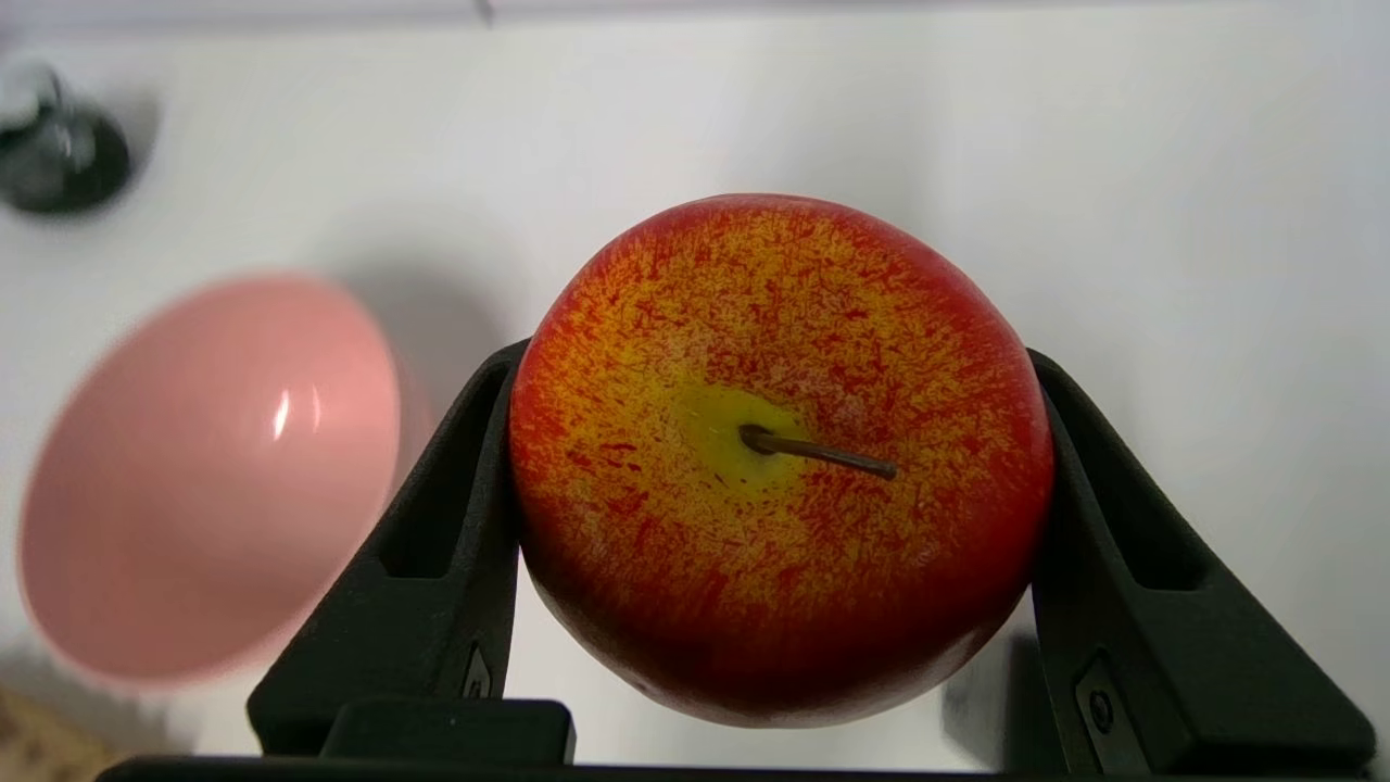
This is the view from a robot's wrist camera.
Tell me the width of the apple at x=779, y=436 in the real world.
7.3 centimetres
